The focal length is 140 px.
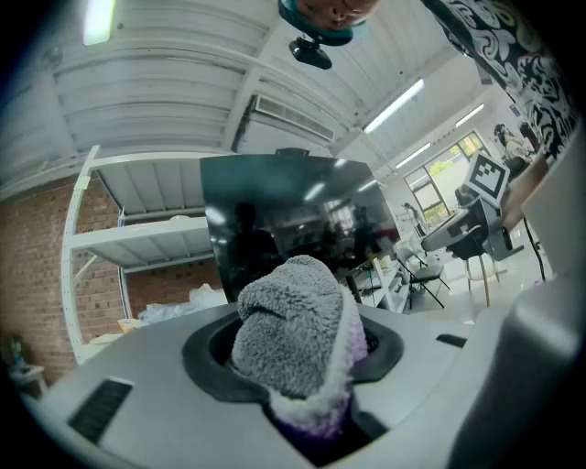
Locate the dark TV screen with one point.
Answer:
(285, 206)

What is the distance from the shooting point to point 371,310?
74 mm

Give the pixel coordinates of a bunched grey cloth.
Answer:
(288, 335)

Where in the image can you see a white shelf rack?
(138, 234)

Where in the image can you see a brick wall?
(37, 276)

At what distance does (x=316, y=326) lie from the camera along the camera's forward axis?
55mm
